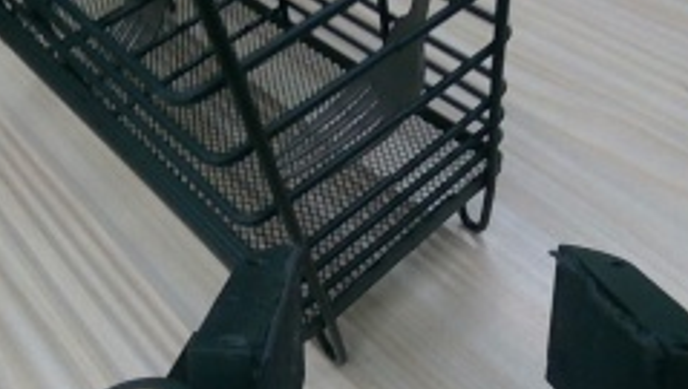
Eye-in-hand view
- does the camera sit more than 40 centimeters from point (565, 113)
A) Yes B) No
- B
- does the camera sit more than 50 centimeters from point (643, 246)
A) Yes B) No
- B
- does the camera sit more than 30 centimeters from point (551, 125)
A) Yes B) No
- B
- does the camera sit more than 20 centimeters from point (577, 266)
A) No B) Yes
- A
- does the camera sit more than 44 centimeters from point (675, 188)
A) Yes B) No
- B
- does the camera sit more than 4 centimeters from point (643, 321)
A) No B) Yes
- B
